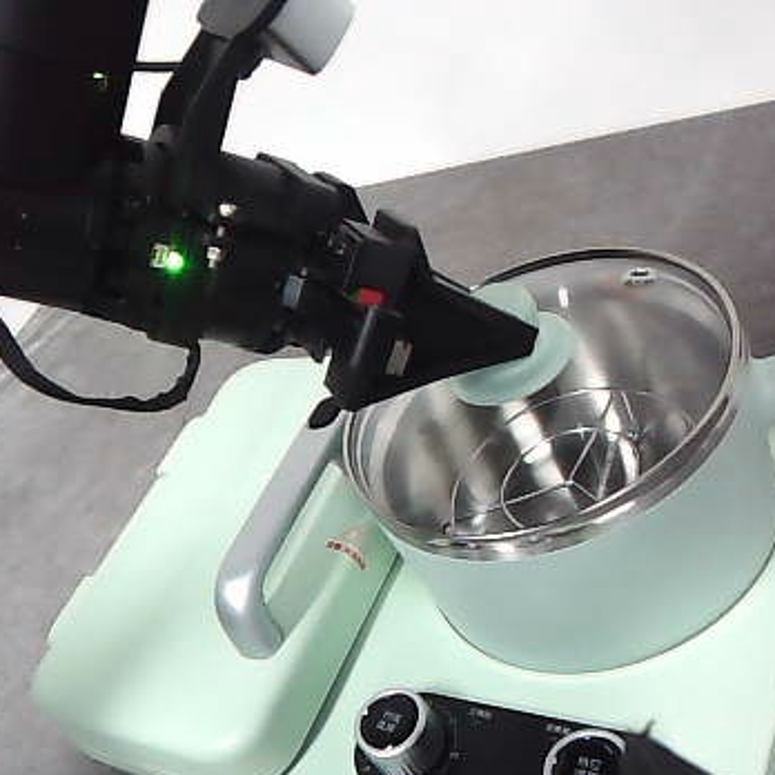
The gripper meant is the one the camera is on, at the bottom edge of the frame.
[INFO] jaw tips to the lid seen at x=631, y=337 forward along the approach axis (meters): 0.296
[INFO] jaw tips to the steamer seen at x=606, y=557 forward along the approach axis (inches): 8.7
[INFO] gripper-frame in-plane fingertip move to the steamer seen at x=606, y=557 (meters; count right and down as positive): [+0.111, +0.064]
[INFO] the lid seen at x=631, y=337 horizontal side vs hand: right
